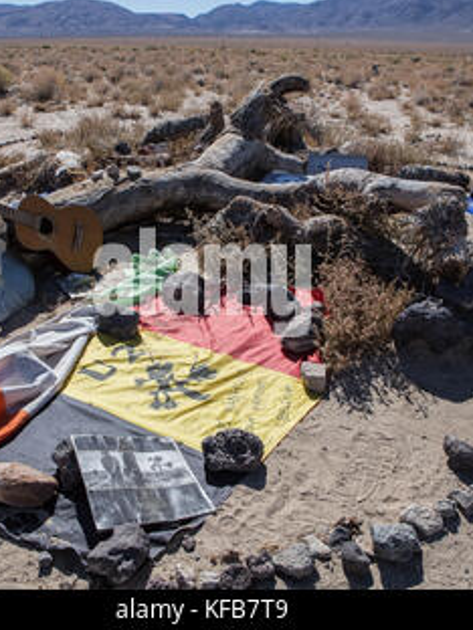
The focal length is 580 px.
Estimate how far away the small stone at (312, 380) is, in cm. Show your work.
Opposite edges: (313, 362), (313, 394)
Physical span ~ 23.2 cm
Span in the image = 394 - 362 = 32 px
Depth = focal length * physical span / span in the image = 580 * 23.2 / 32 = 420.5 cm
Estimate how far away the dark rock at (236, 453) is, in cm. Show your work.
Opposite edges: (201, 450), (264, 450)
Physical span ~ 37.1 cm
Span in the image = 264 - 201 = 63 px
Depth = focal length * physical span / span in the image = 580 * 37.1 / 63 = 341.6 cm
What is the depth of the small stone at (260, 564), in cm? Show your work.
Opposite edges: (260, 551), (271, 580)
Physical span ~ 14.8 cm
Span in the image = sqrt((271 - 260)**2 + (580 - 551)**2) = 31 px
Depth = focal length * physical span / span in the image = 580 * 14.8 / 31 = 276.9 cm
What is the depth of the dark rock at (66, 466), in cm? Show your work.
Opposite edges: (60, 441), (72, 494)
Physical span ~ 30.2 cm
Span in the image = sqrt((72 - 60)**2 + (494 - 441)**2) = 54 px
Depth = focal length * physical span / span in the image = 580 * 30.2 / 54 = 324.4 cm
